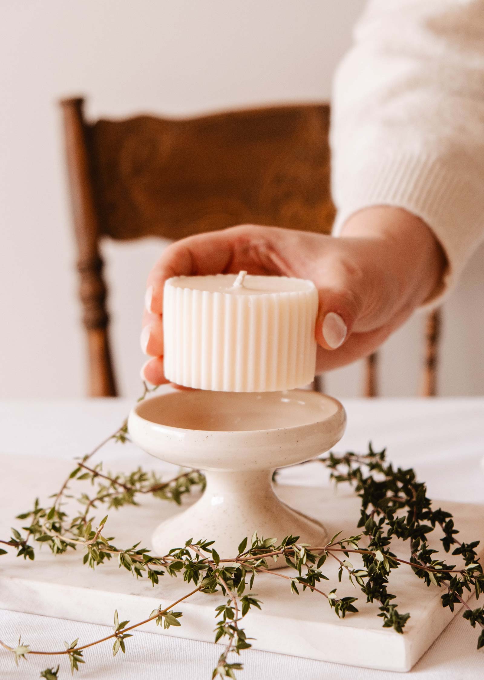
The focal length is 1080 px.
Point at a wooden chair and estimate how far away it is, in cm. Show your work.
Pixel: (194, 192)
Endpoints: (71, 200), (327, 181)
Size in pixels = sqrt((327 - 71)**2 + (200 - 181)**2) = 257 px
Actual size ~ 25.7 cm
Distance = focal length * actual size / size in pixels = 1080 * 25.7 / 257 = 108.0 cm
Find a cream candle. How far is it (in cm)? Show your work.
Pixel: (239, 332)
Endpoints: (163, 329), (314, 335)
Size in pixels = sqrt((314 - 163)**2 + (335 - 329)**2) = 151 px
Actual size ~ 7.7 cm
Distance = focal length * actual size / size in pixels = 1080 * 7.7 / 151 = 55.1 cm
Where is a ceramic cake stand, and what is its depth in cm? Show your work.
Pixel: (237, 459)
Endpoints: (141, 447), (340, 437)
Size in pixels = sqrt((340 - 141)**2 + (447 - 437)**2) = 199 px
Actual size ~ 10.6 cm
Distance = focal length * actual size / size in pixels = 1080 * 10.6 / 199 = 57.5 cm
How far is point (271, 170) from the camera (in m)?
1.078
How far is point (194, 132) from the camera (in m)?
1.076
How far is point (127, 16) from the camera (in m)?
1.303
